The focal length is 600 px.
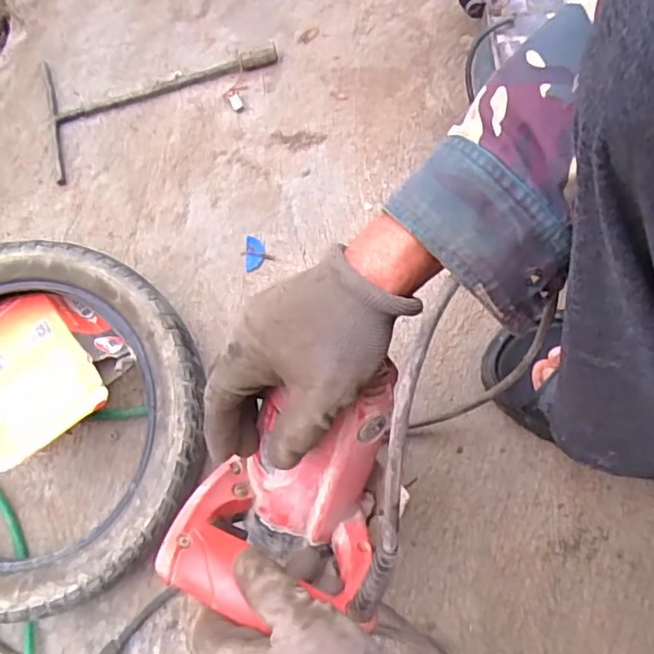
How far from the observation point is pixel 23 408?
1.695ft

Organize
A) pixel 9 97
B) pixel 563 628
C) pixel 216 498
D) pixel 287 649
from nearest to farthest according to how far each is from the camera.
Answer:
pixel 287 649 → pixel 216 498 → pixel 563 628 → pixel 9 97

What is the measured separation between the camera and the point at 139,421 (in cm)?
58.4

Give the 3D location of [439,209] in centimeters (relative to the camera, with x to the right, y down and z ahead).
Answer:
(5.7, -6.0, 30.7)

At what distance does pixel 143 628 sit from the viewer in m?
0.529

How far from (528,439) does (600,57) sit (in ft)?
1.282

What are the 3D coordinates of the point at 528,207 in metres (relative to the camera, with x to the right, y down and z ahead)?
(0.101, -0.060, 0.304)

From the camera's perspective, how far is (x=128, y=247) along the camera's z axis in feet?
2.120

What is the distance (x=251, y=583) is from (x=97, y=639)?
11.32 inches

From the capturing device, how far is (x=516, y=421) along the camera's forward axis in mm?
536

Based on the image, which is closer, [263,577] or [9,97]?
[263,577]

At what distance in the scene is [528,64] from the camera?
1.013 ft

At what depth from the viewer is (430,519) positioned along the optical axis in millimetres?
522

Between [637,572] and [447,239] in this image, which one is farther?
[637,572]

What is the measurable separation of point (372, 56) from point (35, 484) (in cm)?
58.5

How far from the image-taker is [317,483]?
1.269 feet

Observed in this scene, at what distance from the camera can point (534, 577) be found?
0.502 m

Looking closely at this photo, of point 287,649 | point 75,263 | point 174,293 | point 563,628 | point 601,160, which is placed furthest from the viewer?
point 174,293

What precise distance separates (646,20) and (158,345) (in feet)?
1.464

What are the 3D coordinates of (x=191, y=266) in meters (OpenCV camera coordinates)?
(-0.145, -0.064, 0.634)

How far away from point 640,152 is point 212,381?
0.811 ft

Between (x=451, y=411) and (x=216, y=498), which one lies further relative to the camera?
(x=451, y=411)

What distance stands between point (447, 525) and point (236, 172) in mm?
429
